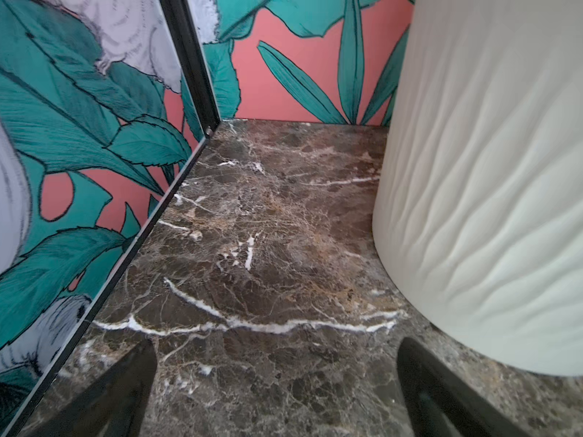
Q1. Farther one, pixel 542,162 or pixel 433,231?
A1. pixel 433,231

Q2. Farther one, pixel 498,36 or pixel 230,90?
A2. pixel 230,90

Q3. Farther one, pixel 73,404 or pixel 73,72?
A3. pixel 73,72

